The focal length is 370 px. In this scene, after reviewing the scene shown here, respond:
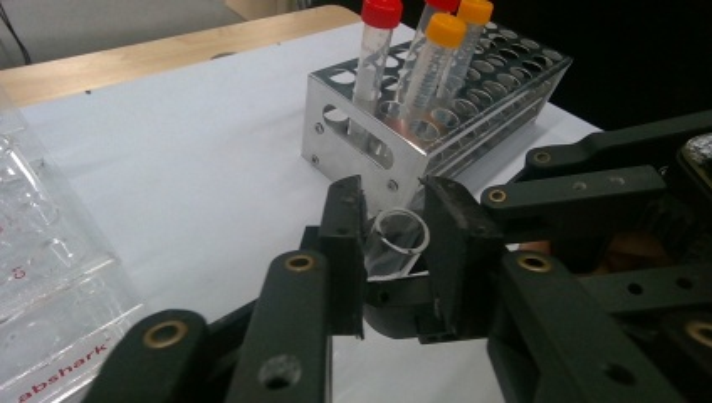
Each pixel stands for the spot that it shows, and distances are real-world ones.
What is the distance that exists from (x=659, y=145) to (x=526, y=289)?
92 mm

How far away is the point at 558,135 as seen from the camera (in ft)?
1.250

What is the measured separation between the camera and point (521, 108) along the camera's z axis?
30.7 centimetres

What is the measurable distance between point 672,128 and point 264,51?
37.9 cm

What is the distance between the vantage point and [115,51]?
39.0cm

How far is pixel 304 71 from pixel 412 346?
0.983 feet

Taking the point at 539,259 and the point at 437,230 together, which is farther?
the point at 437,230

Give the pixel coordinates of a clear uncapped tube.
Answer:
(397, 244)

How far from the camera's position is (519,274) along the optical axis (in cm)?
6.6

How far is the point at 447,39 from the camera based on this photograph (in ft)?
0.661

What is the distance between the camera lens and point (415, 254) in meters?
0.101

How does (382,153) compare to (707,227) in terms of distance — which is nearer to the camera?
(707,227)

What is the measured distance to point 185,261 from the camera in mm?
218

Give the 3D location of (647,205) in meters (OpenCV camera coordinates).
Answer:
(0.088, 0.001, 0.109)

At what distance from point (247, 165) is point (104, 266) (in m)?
0.156

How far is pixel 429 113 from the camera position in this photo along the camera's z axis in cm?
23.5

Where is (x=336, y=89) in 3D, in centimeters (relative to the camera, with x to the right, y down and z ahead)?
(-1.2, -7.3, 23.8)

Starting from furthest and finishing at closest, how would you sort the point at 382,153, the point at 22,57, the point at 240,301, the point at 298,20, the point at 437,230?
1. the point at 22,57
2. the point at 298,20
3. the point at 382,153
4. the point at 240,301
5. the point at 437,230
